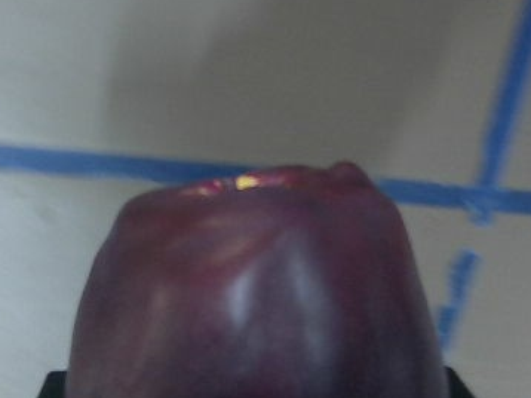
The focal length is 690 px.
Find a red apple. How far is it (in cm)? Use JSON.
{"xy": [257, 354], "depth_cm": 13.7}
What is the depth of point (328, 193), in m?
0.151
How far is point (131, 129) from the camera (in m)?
0.233
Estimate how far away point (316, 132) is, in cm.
23.8
